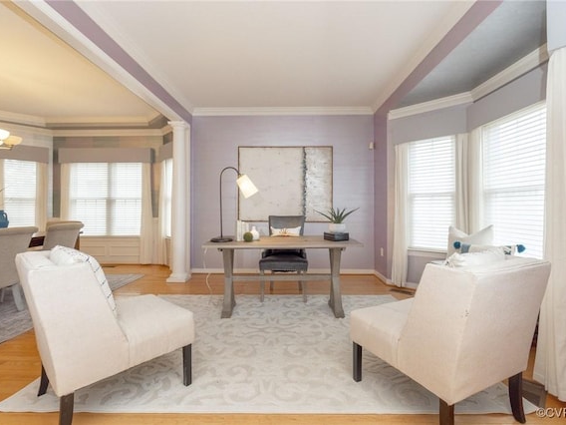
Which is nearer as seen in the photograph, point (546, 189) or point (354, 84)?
point (546, 189)

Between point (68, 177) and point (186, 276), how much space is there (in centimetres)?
336

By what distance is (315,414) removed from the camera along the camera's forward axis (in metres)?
1.43

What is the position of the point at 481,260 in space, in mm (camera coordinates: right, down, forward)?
(912, 222, 1245)

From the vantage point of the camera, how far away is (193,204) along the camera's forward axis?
4490 millimetres

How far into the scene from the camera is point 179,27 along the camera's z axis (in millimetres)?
2459

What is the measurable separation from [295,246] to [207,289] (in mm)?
1752

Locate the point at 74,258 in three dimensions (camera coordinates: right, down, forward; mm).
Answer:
(-1021, 226, 1301)

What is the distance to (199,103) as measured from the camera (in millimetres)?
4226

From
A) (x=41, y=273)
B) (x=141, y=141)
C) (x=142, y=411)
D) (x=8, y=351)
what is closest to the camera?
(x=41, y=273)

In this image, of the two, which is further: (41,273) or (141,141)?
(141,141)

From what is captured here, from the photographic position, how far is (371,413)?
145 cm

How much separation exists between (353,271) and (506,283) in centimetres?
345

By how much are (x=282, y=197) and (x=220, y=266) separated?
156cm

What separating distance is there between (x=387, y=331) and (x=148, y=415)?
134 cm

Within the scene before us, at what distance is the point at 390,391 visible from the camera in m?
1.62

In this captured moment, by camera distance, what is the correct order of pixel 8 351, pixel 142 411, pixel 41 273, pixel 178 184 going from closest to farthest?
pixel 41 273 < pixel 142 411 < pixel 8 351 < pixel 178 184

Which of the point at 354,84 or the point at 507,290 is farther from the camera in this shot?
the point at 354,84

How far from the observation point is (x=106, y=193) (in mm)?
5240

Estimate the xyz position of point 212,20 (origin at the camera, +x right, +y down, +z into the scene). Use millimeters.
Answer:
(-622, -1693, 2363)

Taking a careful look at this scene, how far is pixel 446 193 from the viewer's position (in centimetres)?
354

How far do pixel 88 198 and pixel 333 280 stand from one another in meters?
5.07

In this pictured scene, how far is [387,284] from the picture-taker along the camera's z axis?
12.8ft
